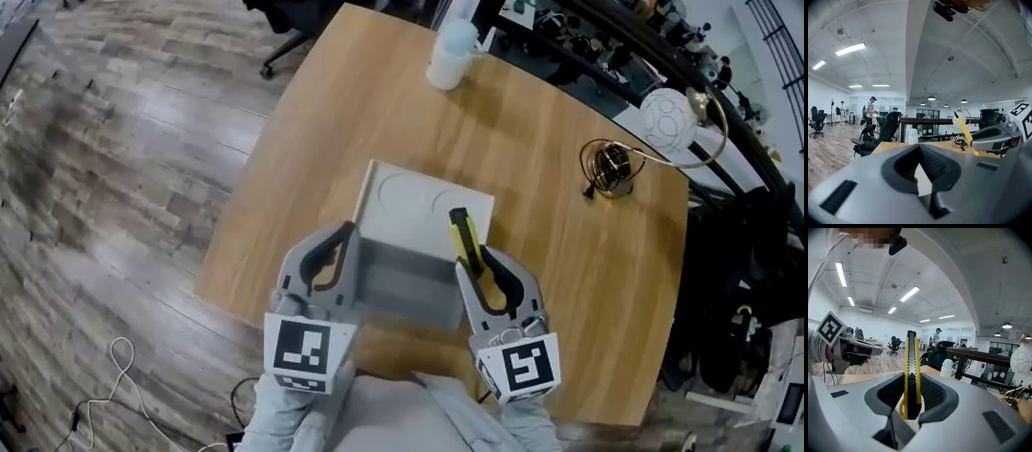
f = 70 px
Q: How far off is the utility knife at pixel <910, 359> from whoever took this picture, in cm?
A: About 11 centimetres.
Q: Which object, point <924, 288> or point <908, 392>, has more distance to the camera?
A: Point <924, 288>.
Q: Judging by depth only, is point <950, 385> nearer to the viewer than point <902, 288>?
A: Yes.
